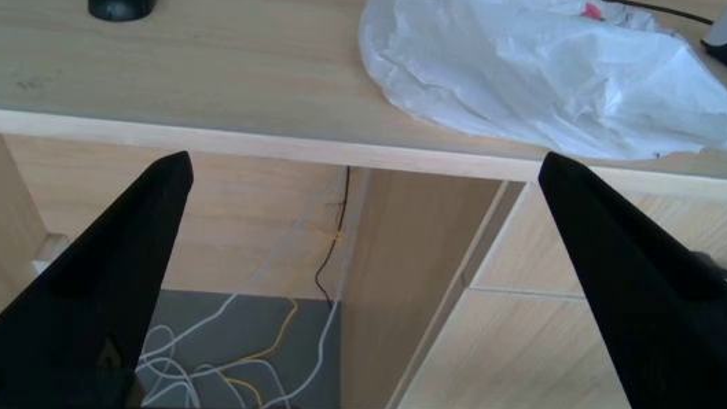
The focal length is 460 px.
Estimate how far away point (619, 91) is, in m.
0.24
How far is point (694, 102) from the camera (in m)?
0.24
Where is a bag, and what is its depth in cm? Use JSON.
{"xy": [543, 40], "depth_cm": 23.9}
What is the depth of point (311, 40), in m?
0.39
